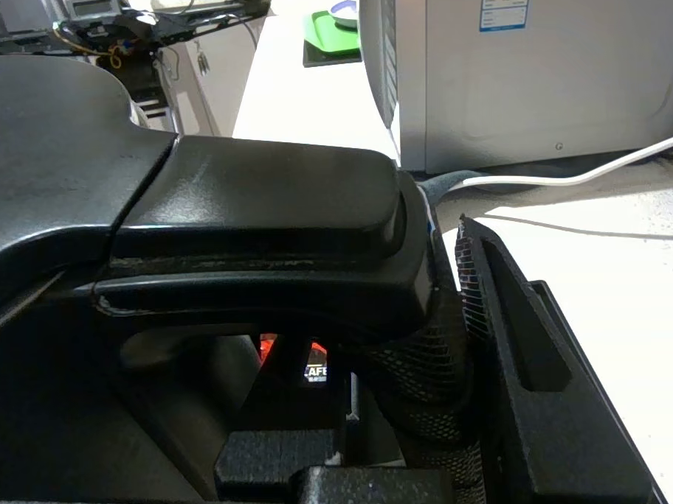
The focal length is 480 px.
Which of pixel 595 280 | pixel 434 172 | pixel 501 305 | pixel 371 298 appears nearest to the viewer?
pixel 371 298

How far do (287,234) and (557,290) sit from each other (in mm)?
422

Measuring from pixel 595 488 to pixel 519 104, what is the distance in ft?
1.626

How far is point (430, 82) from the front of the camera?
46.8 centimetres

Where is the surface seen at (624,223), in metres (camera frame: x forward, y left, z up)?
(0.486, -0.308, 0.030)

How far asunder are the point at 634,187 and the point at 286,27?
2.796ft

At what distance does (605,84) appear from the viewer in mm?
482

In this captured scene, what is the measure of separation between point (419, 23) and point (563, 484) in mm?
444

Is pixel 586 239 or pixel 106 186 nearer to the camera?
pixel 106 186

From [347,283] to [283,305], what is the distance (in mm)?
10

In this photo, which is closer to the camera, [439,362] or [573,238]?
[439,362]

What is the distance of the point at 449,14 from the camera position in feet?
1.397

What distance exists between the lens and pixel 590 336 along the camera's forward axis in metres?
0.391

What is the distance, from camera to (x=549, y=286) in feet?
1.422

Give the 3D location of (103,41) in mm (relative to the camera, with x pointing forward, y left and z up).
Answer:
(1205, 564, 513)

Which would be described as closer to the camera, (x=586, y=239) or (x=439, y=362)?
(x=439, y=362)

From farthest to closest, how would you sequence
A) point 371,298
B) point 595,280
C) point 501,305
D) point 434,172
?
point 434,172 → point 595,280 → point 501,305 → point 371,298

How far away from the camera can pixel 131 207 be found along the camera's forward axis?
7.2 cm

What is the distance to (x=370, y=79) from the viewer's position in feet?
1.835

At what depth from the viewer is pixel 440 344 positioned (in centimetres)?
7.8

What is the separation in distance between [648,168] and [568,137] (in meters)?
0.124

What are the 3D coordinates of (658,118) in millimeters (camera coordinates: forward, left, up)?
(514, -366, 152)

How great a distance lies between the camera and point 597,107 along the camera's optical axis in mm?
497
